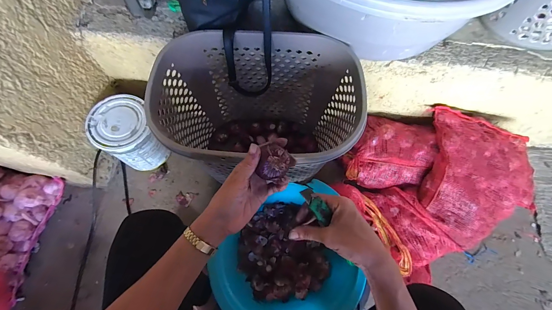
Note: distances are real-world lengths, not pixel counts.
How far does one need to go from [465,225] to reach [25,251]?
1.24 metres

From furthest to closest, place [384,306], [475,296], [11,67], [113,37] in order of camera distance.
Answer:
[475,296] → [113,37] → [11,67] → [384,306]

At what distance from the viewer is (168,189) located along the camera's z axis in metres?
0.87

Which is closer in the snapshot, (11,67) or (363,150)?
(11,67)

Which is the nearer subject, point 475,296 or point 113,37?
point 113,37

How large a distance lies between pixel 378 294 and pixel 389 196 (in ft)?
1.77

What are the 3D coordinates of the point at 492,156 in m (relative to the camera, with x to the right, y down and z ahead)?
(0.615, 0.005, 0.727)

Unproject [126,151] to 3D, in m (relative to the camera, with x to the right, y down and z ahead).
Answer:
(-0.409, -0.011, 0.698)

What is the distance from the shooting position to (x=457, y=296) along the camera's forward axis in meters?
0.77

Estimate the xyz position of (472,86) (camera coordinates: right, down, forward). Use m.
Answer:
(0.542, -0.190, 0.705)

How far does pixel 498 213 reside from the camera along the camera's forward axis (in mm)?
728

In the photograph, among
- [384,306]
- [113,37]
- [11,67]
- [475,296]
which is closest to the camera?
[384,306]

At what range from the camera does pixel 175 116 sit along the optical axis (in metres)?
0.64

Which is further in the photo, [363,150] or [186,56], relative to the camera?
[363,150]

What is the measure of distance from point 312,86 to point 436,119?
39.8 centimetres

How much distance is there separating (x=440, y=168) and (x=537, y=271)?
492 mm

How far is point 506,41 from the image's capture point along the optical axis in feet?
2.18

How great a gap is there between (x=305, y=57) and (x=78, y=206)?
829 millimetres

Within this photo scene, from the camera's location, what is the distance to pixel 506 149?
734 millimetres

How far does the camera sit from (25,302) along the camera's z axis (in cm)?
72.2

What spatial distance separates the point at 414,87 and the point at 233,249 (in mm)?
698

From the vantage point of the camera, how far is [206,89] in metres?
0.74

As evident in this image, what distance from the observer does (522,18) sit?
0.60m
